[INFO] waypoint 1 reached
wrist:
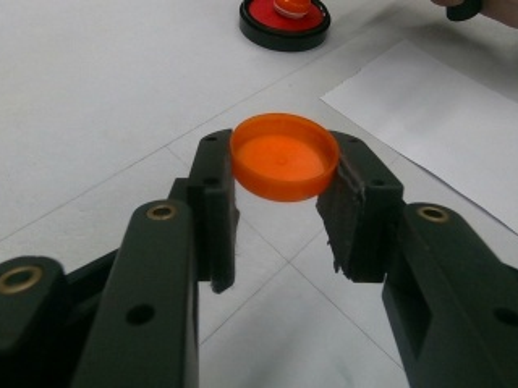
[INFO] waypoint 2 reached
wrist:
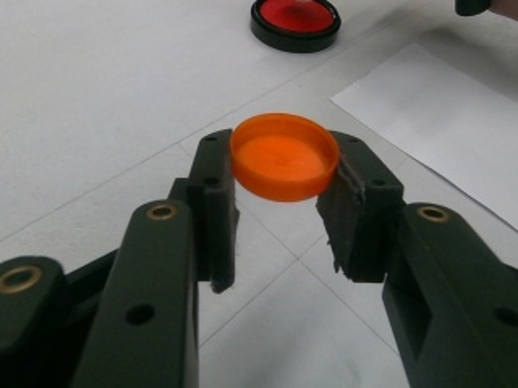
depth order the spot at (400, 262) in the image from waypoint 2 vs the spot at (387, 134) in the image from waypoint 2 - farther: the spot at (387, 134) in the image from waypoint 2
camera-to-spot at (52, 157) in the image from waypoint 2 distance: 182mm
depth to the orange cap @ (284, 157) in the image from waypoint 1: 106mm
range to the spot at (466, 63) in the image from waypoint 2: 274mm
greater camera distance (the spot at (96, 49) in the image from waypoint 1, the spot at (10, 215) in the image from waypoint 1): the spot at (96, 49) in the image from waypoint 1
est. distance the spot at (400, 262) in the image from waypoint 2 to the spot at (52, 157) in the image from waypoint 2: 177mm
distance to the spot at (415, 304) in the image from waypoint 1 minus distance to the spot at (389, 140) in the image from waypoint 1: -135mm
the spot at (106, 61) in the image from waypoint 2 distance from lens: 231mm
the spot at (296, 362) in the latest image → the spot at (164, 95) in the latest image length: 167mm
